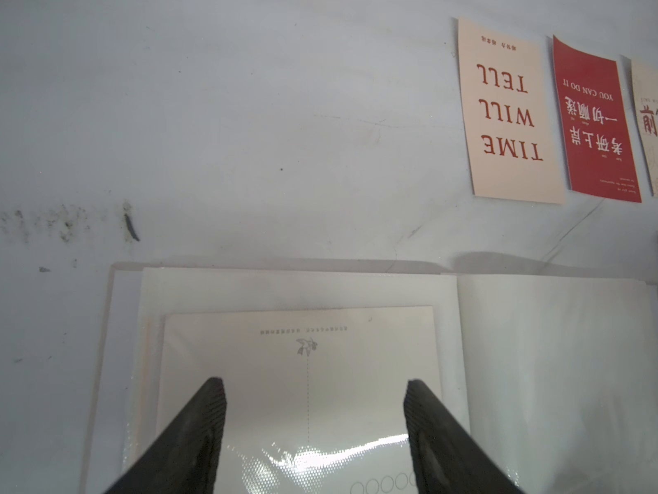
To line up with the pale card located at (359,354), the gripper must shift right.
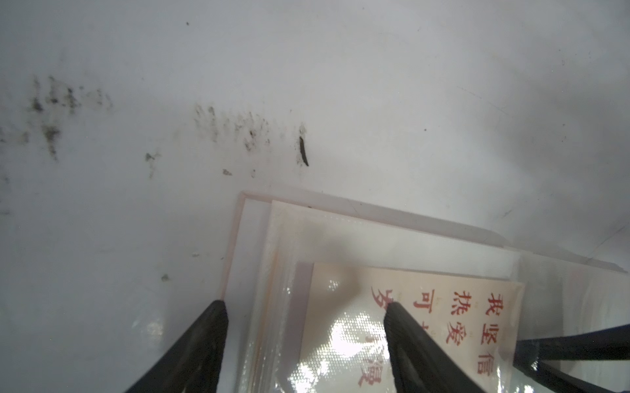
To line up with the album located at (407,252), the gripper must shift right.
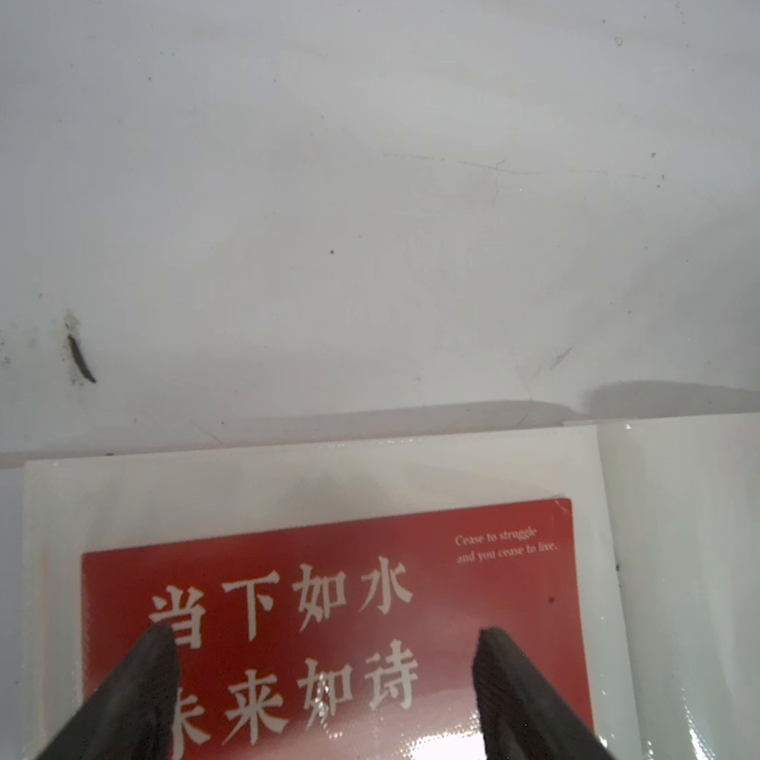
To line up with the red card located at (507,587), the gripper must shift right.
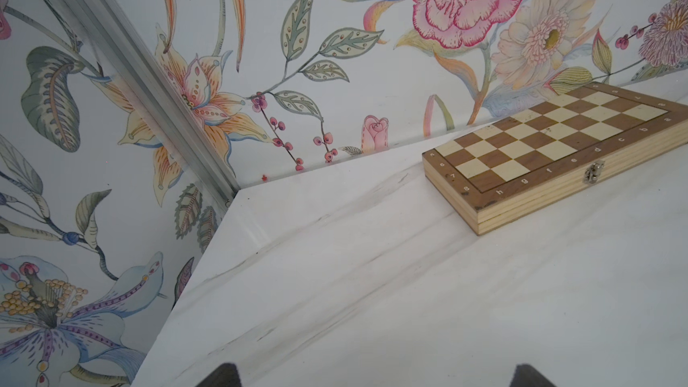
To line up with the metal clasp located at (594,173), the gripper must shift right.
